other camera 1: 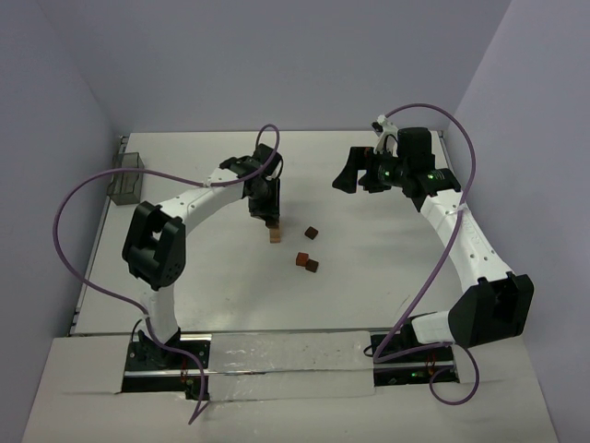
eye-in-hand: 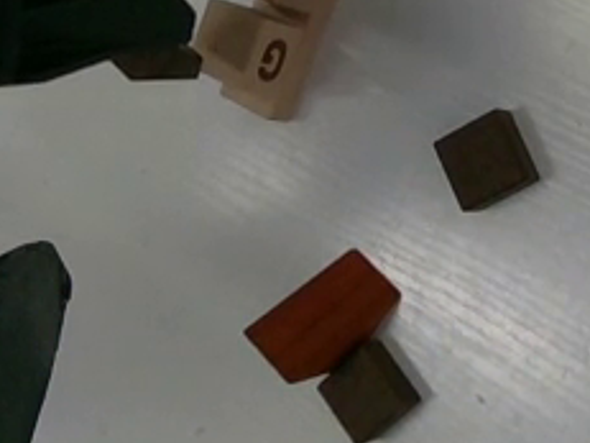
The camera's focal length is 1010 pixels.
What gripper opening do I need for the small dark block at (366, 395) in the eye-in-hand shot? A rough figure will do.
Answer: Roughly 3 cm.
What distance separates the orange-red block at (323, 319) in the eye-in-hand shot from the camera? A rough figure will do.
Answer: That's 40 cm.
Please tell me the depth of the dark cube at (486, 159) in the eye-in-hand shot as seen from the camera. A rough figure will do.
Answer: Maybe 38 cm.
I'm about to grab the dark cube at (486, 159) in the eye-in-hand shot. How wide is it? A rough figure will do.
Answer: It measures about 3 cm.
